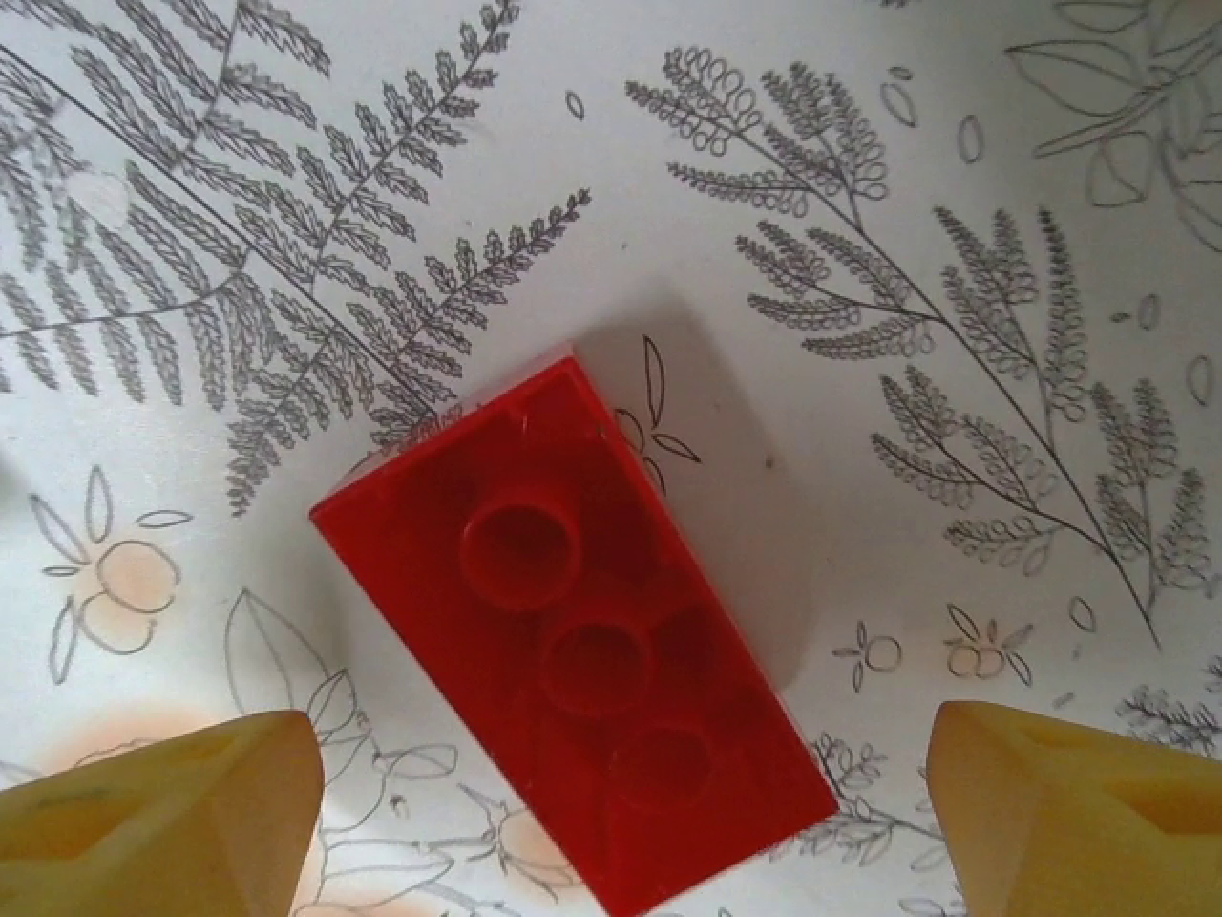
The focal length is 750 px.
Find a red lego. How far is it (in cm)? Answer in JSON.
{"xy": [510, 539], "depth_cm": 8.6}
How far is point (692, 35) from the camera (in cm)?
8.7
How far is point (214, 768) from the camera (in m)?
0.074
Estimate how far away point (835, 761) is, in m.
0.114
